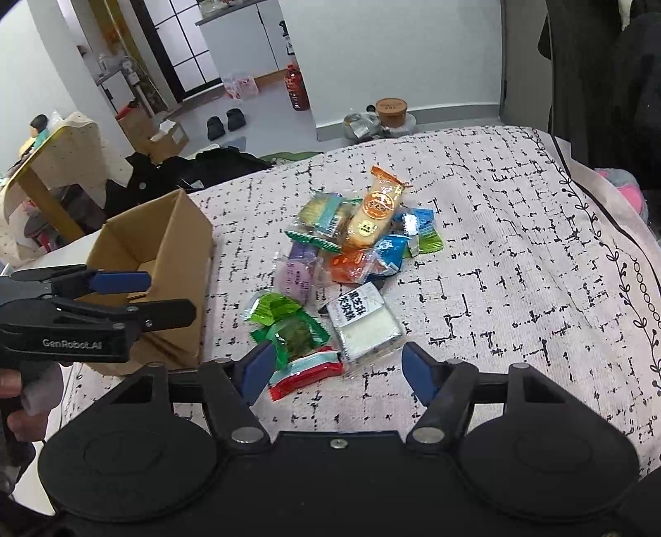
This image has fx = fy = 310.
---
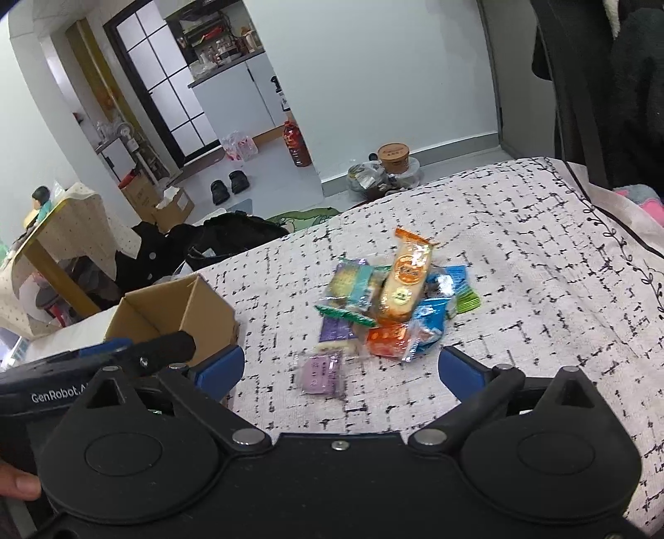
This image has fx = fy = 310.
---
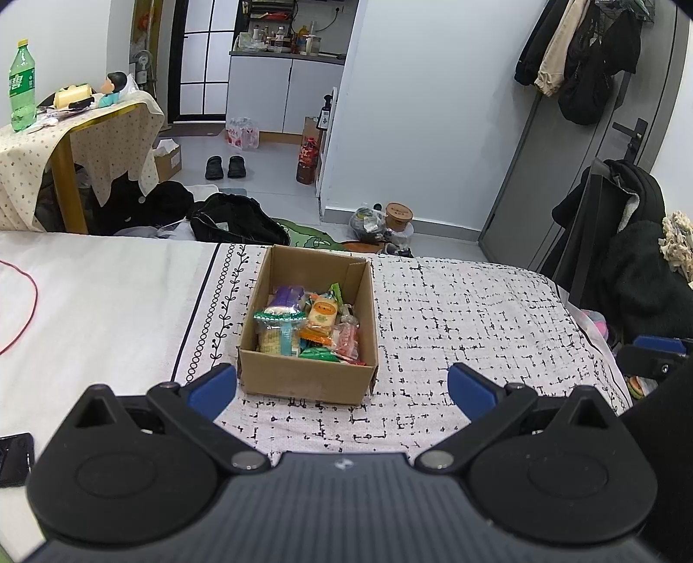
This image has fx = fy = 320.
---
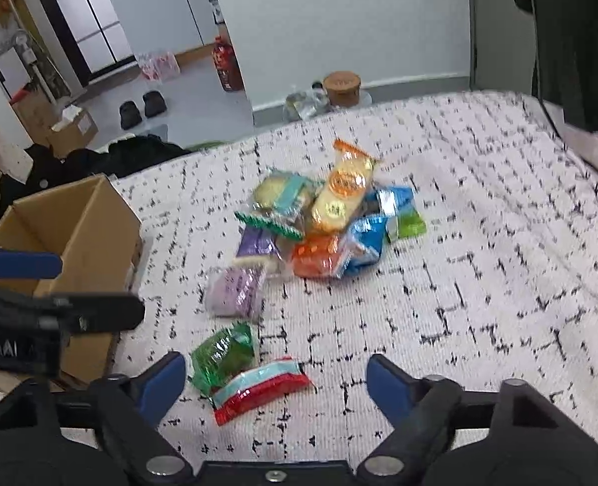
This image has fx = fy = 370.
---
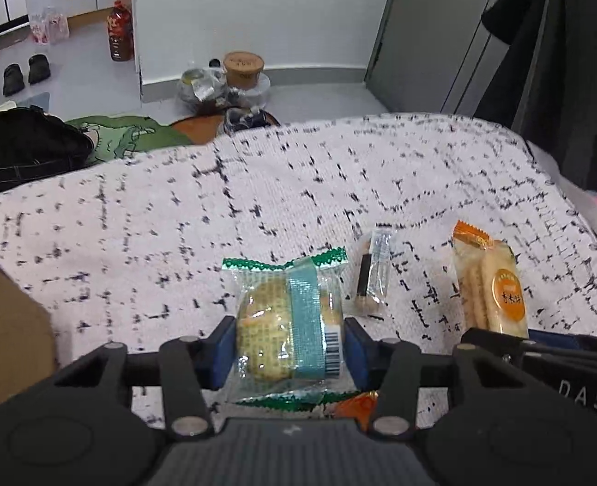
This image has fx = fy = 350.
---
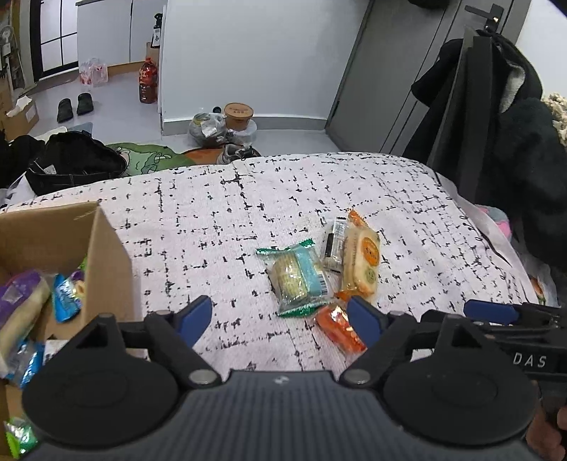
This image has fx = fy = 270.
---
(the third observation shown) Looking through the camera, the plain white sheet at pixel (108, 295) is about 0.456 meters away.
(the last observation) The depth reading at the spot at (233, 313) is 0.232 meters.
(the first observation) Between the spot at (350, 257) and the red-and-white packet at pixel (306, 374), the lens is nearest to the red-and-white packet at pixel (306, 374).
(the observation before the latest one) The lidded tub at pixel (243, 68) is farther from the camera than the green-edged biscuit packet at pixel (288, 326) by 0.864 meters.
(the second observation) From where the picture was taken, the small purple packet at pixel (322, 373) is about 0.280 meters away.
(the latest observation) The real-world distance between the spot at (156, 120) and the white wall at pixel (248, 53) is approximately 0.605 meters.
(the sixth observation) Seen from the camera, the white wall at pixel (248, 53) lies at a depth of 1.008 meters.
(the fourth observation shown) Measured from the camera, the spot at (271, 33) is 1.229 meters away.
